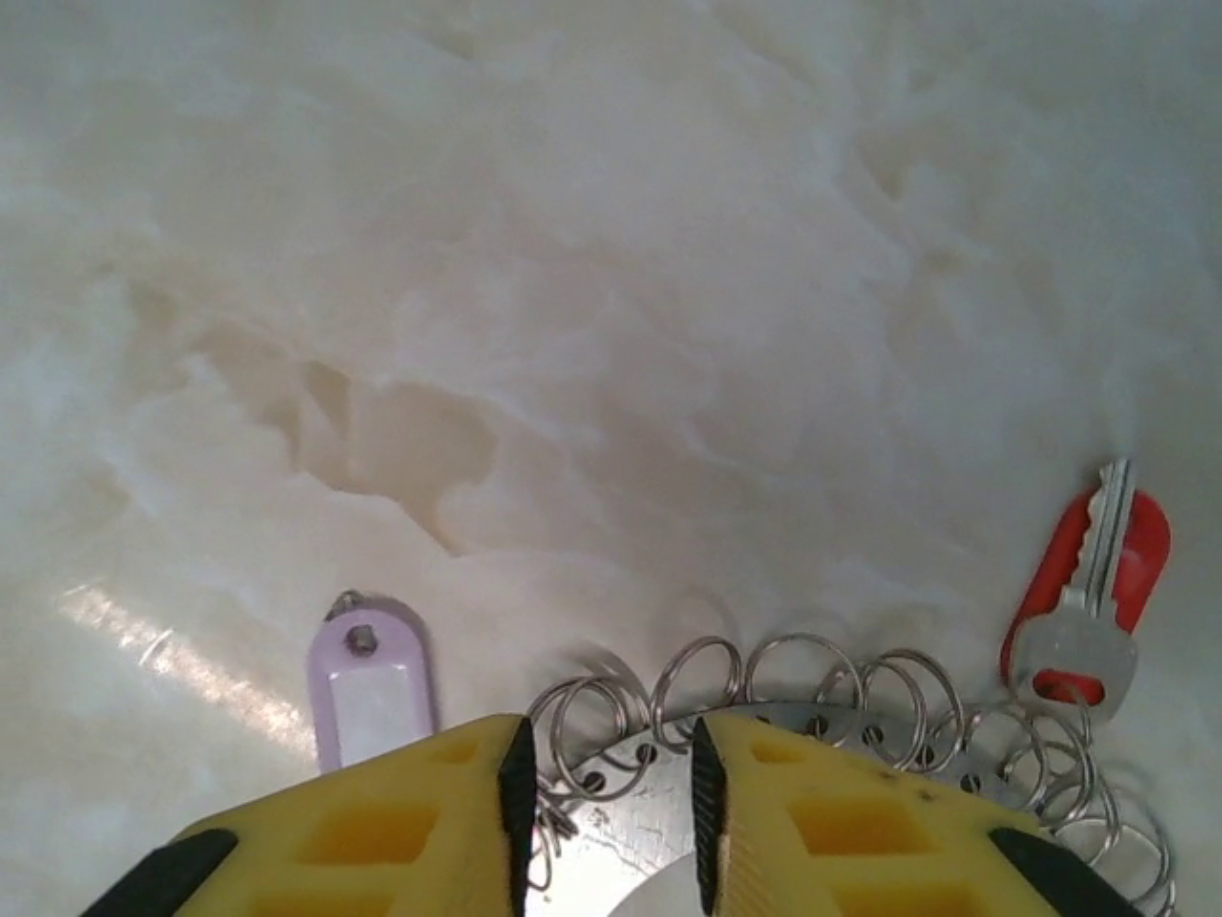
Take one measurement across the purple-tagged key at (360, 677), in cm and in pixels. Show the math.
Physical span ≈ 2.4 cm
Opposite edges: (307, 685), (427, 669)
Apparent span = √((427 − 307)² + (685 − 669)²) = 121 px
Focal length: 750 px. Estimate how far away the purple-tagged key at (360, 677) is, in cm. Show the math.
Distance from the camera = focal length × physical span / apparent span = 750 × 2.4 / 121 = 14.9 cm
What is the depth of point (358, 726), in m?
0.146
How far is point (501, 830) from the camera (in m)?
0.074
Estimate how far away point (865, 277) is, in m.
0.147
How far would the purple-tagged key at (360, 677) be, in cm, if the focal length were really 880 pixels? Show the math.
Distance from the camera = focal length × physical span / apparent span = 880 × 2.4 / 121 = 17.5 cm
